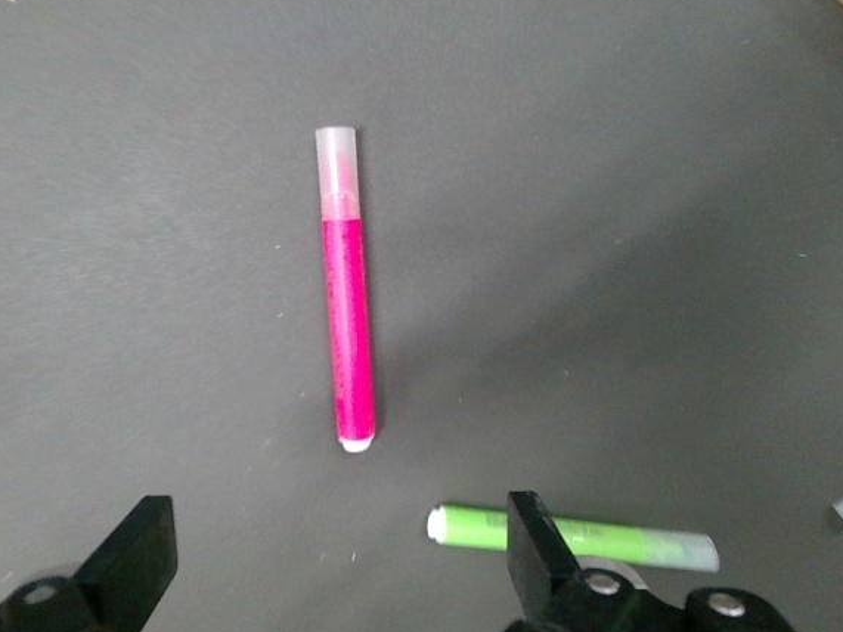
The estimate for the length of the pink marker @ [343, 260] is 13.5 cm.
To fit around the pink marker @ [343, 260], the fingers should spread 1.5 cm.
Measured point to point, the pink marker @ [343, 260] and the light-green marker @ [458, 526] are 12.9 cm apart.
